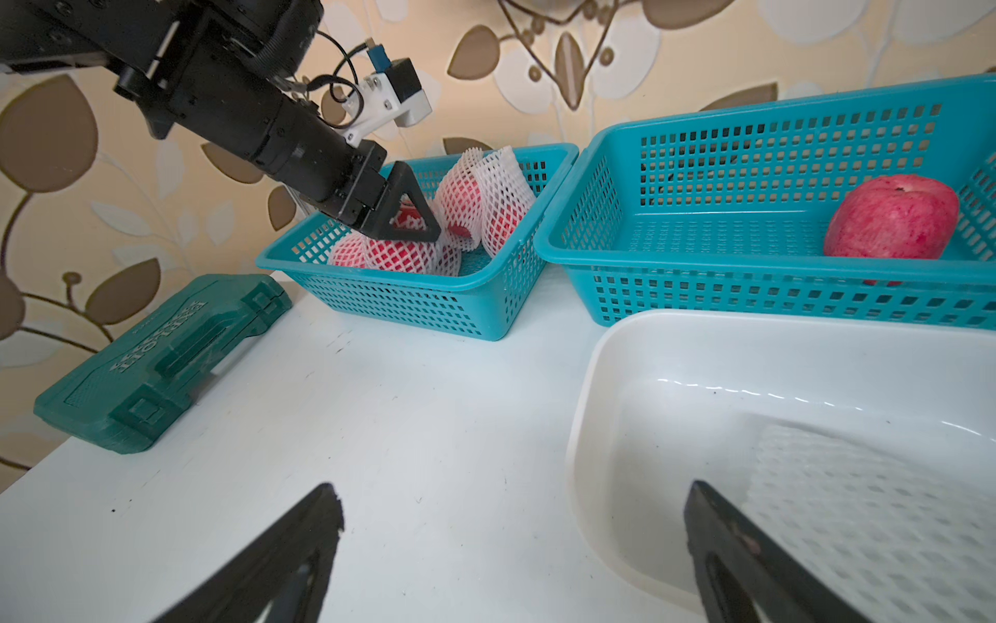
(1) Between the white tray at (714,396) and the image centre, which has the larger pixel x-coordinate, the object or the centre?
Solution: the object
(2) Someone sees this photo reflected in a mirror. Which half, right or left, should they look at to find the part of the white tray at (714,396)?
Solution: left
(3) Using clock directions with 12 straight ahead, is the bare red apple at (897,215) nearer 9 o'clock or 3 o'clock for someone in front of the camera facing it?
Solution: 9 o'clock
